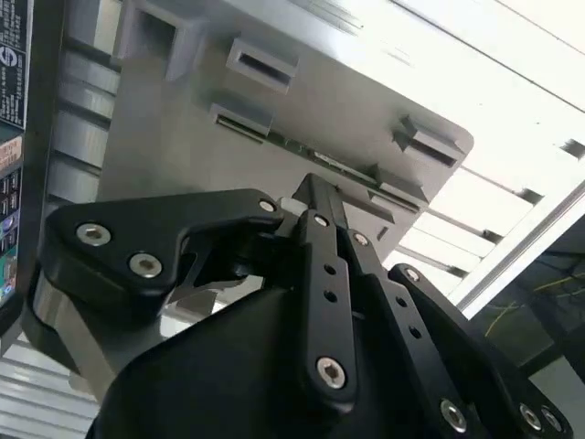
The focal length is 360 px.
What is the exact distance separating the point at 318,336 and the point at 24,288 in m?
0.325

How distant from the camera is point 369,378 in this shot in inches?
3.00

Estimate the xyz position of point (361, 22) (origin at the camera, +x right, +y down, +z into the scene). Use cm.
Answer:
(3.9, -10.8, 20.1)

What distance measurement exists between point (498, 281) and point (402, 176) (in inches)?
5.36

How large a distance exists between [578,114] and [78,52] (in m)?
0.311

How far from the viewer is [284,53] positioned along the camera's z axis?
200mm

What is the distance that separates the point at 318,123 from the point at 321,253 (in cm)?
14.2

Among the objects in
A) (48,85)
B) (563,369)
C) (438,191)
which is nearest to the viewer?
(48,85)

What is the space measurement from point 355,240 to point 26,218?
253 mm

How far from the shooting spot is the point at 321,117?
0.224 m

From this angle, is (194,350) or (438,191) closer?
(194,350)

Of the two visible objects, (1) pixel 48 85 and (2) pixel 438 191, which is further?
(2) pixel 438 191

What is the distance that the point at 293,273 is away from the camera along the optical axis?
0.098 meters

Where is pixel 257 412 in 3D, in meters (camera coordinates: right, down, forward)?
(-0.006, 0.033, 0.060)

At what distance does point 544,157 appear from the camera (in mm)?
240

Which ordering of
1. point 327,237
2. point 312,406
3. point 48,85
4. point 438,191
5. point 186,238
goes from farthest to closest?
1. point 438,191
2. point 48,85
3. point 327,237
4. point 186,238
5. point 312,406

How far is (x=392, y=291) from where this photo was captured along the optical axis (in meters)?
0.100

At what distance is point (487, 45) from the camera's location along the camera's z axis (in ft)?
0.672

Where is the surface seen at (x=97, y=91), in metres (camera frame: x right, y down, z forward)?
(-0.123, -0.079, 0.228)

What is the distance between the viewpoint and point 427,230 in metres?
0.275

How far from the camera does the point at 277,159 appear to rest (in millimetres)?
239

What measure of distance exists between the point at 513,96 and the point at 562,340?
4.468ft
